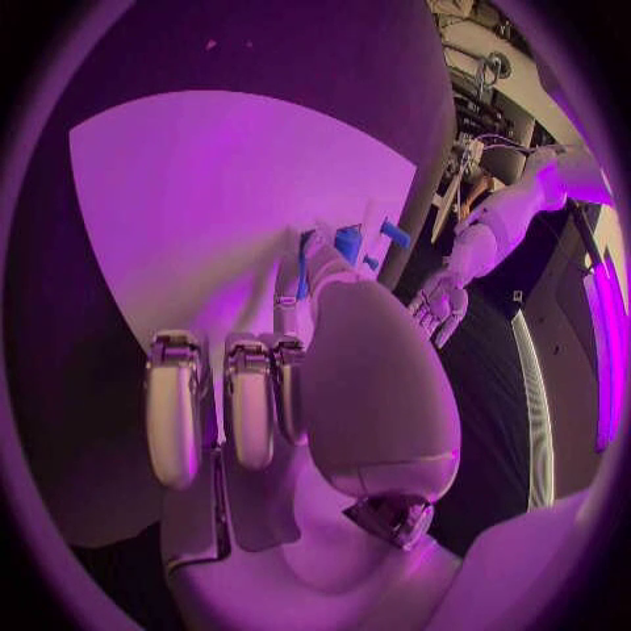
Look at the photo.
<question>please estimate depth for the point at (393,167)
No need to be exact.</question>
<answer>19 centimeters from the camera.</answer>
<question>The point at (192,300) — depth? No need to be exact.</question>
<answer>9 centimeters from the camera.</answer>
<question>camera to the point at (242,170) distance pls
No need to be exact.</question>
<answer>8 centimeters.</answer>
<question>How far into the scene is the point at (395,132), counting from the camera? No need to be exact.</question>
<answer>The depth is 16 centimeters.</answer>
<question>I need to know which of the point at (207,308) and the point at (284,241) is farther from the camera.</question>
<answer>That would be the point at (284,241).</answer>
<question>Find the distance between the point at (238,208) and the camera. No need to be exact.</question>
<answer>9 centimeters or so.</answer>
